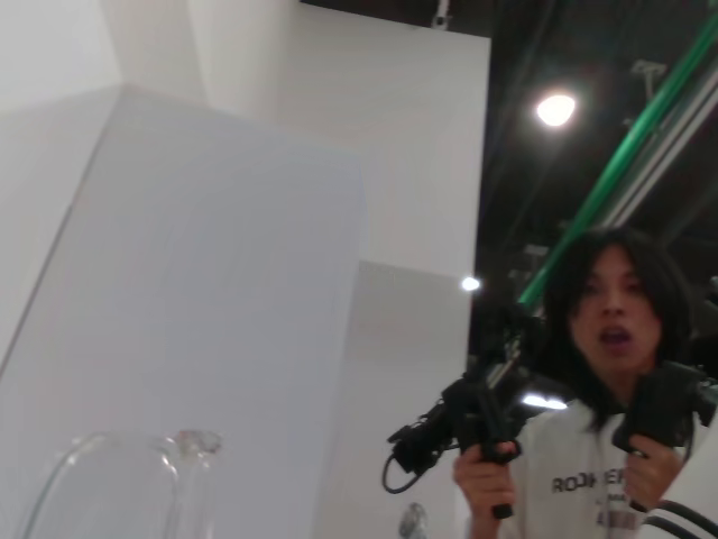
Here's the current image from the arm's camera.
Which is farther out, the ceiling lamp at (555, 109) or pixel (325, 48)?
The ceiling lamp at (555, 109).
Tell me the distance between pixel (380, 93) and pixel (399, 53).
0.24 m.
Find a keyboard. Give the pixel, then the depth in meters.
Not in the image.
